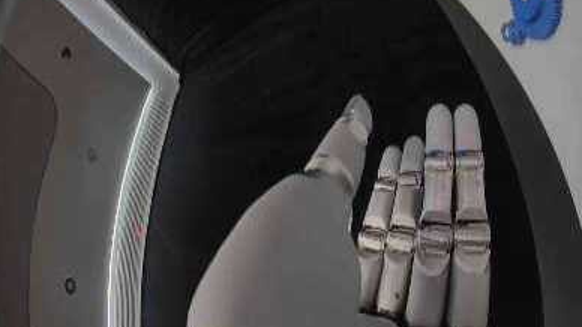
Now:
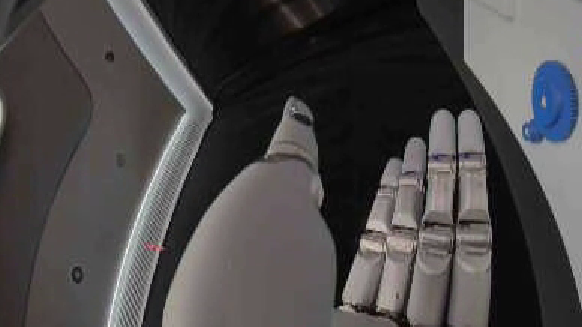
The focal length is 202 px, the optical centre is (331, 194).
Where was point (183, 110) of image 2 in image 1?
[148, 86]
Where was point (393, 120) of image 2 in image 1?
[366, 54]
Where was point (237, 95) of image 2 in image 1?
[203, 57]
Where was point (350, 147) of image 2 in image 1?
[322, 87]
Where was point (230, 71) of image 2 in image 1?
[192, 34]
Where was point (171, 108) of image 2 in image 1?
[136, 87]
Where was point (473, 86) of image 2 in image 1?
[446, 2]
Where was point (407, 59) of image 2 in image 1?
out of view
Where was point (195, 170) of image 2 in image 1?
[168, 144]
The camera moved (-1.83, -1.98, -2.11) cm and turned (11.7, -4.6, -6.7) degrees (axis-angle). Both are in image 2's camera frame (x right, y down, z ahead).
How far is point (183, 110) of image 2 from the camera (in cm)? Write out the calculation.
Same point in image 1: (148, 86)
Lens distortion: too large to triangulate
Depth ≈ 131.6 cm
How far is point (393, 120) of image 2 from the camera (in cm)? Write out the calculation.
Same point in image 1: (366, 54)
Lens distortion: too large to triangulate
Depth ≈ 79.0 cm
